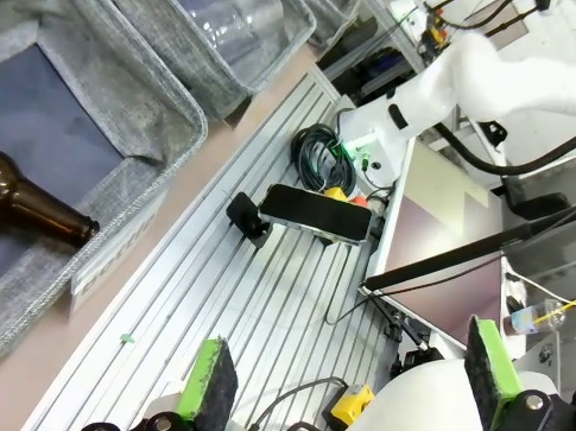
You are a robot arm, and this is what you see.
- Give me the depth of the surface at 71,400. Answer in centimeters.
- 40.2 centimeters.
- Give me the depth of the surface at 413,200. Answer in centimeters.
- 100.6 centimeters.
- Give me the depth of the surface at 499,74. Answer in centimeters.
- 70.1 centimeters.
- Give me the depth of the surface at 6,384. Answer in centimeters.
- 25.2 centimeters.
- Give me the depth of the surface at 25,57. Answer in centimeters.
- 33.7 centimeters.
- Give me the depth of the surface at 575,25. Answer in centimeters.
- 225.1 centimeters.
